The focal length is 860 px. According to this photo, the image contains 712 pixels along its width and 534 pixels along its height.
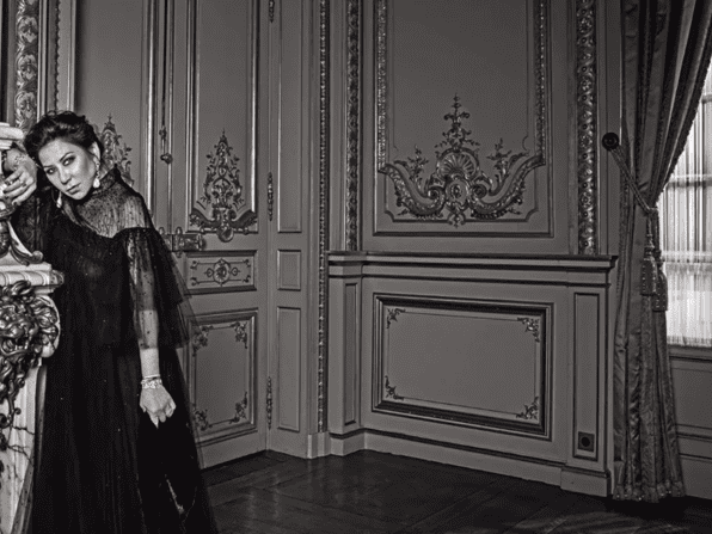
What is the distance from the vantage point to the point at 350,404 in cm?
437

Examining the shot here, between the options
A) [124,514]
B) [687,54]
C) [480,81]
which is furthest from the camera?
[480,81]

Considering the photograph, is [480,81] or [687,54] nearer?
[687,54]

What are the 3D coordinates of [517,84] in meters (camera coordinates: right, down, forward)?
(0.73, -0.83, 3.91)

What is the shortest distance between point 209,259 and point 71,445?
191 centimetres

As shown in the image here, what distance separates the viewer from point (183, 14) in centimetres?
390

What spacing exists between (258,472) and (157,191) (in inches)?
53.3

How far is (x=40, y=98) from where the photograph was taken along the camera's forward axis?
10.5 ft

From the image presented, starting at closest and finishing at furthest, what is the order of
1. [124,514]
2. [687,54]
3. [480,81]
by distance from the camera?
1. [124,514]
2. [687,54]
3. [480,81]

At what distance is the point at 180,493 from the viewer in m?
2.37

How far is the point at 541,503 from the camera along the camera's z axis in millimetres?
3504

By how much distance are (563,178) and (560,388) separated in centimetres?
92

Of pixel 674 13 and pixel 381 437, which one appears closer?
pixel 674 13

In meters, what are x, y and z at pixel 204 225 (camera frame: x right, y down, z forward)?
(-0.70, -0.19, 4.01)

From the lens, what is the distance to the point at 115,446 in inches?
88.5

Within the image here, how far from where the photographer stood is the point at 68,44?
11.0ft

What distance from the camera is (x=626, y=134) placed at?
355 centimetres

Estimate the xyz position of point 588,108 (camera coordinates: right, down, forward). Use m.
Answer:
(0.99, -0.68, 3.67)

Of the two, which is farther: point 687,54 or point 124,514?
point 687,54

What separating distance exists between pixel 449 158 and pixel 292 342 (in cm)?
119

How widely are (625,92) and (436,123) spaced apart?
3.14 feet

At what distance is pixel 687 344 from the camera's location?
355 cm

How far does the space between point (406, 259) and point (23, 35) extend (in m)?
1.98
